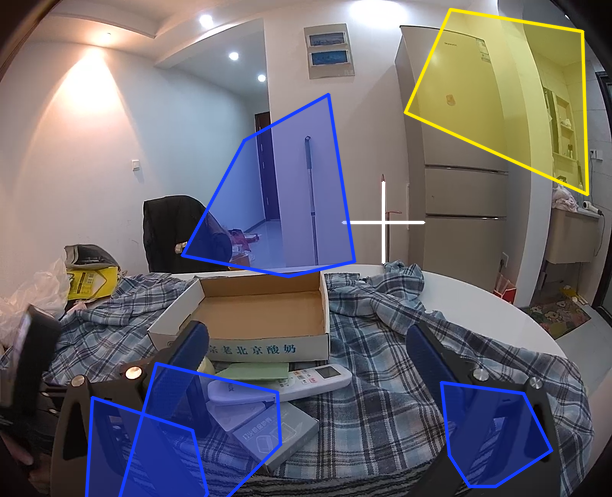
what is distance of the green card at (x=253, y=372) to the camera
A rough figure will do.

roughly 0.21 m

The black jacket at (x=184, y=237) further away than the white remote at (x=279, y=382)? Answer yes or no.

yes

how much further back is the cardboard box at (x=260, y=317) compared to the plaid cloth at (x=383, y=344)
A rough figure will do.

roughly 0.09 m

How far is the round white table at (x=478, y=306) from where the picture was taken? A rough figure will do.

roughly 0.32 m

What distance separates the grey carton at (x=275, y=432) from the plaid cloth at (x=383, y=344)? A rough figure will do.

roughly 0.17 m

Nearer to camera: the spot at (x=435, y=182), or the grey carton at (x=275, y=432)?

the grey carton at (x=275, y=432)

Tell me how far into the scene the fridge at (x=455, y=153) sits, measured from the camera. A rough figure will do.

roughly 0.90 m

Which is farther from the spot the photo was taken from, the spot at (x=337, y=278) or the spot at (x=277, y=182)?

the spot at (x=277, y=182)

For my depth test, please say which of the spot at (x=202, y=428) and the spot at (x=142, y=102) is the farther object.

the spot at (x=142, y=102)

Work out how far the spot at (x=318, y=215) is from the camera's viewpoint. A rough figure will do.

roughly 1.67 m

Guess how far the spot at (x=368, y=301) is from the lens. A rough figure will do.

roughly 0.33 m

